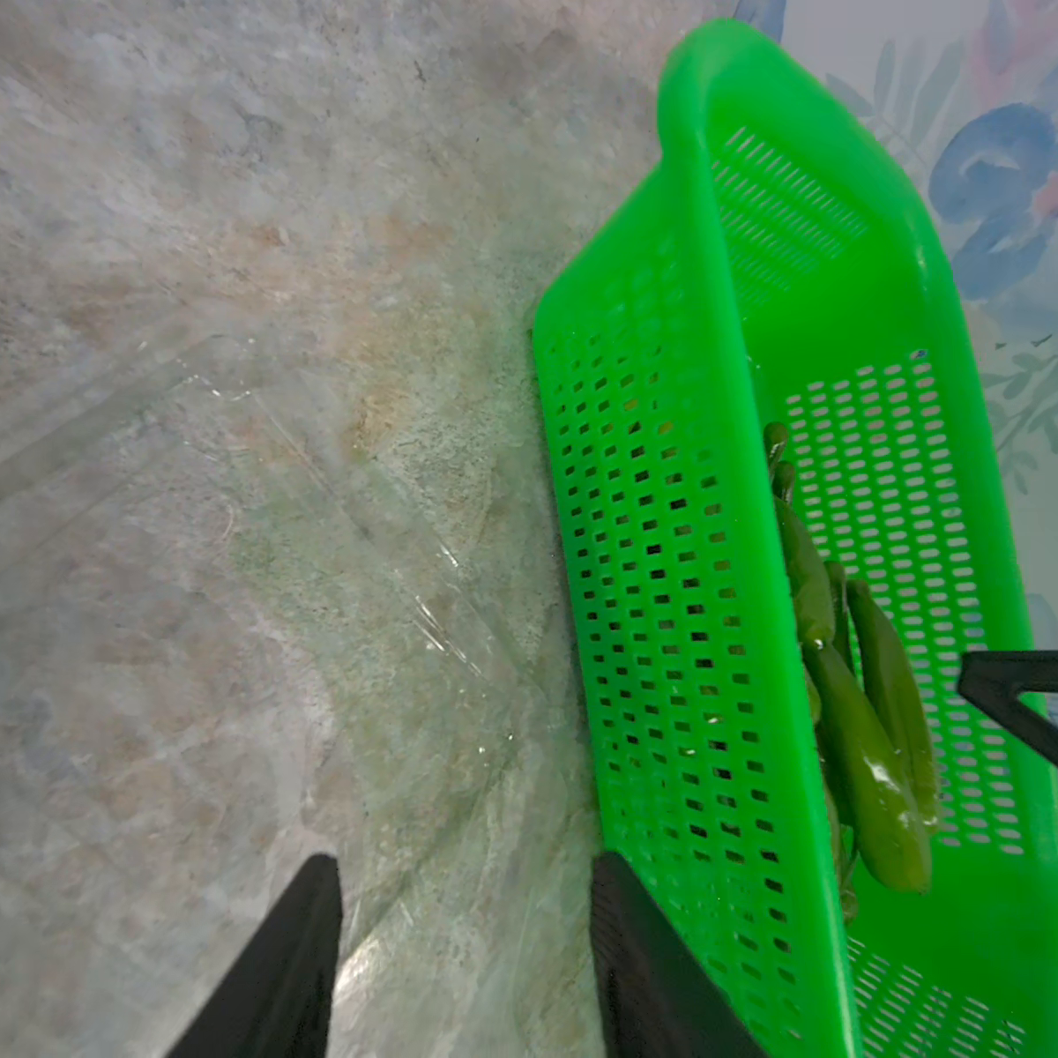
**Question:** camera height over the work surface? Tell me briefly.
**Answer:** It's 16.6 cm up.

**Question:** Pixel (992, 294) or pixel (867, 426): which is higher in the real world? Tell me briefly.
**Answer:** It's pixel (992, 294).

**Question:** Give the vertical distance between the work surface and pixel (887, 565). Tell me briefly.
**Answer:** Its height is 5.1 cm.

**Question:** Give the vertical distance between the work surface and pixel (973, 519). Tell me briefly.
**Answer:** It's 9.0 cm up.

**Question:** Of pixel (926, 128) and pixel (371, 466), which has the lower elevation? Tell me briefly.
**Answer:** It's pixel (371, 466).

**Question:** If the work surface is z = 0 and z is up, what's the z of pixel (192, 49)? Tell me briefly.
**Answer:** It's 0.0 cm up.

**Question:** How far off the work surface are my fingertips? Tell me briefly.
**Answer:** The tips are 8.4 cm up.

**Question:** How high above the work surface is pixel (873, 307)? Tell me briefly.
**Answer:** It's 7.0 cm up.

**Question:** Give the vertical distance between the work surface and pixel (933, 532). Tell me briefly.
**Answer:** It's 7.4 cm up.

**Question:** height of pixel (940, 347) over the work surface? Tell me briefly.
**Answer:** It's 9.1 cm up.

